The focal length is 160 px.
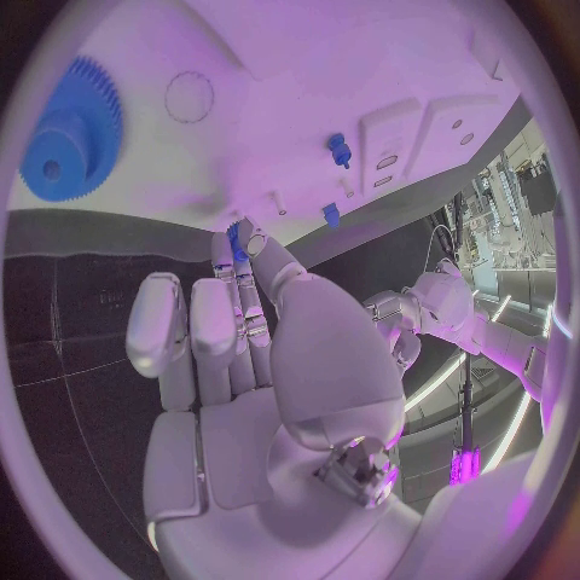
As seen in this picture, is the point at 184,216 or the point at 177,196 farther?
the point at 184,216

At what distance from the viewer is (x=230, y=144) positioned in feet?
0.266

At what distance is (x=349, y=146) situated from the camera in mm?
112

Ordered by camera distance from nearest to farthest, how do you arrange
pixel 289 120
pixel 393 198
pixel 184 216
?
1. pixel 289 120
2. pixel 184 216
3. pixel 393 198

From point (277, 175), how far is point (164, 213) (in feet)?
0.321

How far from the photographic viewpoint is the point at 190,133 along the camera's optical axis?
6.3cm

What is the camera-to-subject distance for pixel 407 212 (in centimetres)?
36.1

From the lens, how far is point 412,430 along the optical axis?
75.77 inches

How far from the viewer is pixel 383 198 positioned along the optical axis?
235mm

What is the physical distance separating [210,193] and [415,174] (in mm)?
250

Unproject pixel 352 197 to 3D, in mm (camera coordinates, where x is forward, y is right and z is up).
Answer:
(204, 95, 104)

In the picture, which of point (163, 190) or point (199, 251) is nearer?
point (163, 190)

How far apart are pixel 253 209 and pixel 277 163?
58 millimetres

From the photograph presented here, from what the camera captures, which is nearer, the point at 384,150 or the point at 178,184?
the point at 178,184

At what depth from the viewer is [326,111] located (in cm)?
7.7

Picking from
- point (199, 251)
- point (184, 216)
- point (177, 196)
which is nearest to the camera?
point (177, 196)

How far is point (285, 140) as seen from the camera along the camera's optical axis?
93 millimetres

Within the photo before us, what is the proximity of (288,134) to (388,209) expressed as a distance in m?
0.317

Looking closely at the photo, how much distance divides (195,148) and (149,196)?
47 millimetres

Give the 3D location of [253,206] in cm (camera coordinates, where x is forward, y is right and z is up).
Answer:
(15.4, -3.2, 6.7)

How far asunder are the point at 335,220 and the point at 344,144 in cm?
11.0

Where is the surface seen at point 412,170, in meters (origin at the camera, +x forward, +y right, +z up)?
(0.145, 0.160, 0.119)

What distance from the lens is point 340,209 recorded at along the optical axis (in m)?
0.234
